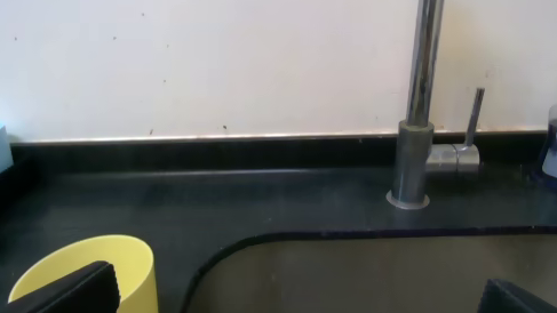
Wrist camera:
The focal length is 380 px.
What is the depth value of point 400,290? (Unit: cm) Approximately 34.0cm.
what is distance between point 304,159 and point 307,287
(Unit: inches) Approximately 7.4in.
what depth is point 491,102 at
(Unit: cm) Approximately 47.3cm.
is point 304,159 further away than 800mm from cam No.
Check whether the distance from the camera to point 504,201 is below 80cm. Yes.
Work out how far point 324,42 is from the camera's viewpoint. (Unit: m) Approximately 0.449m.
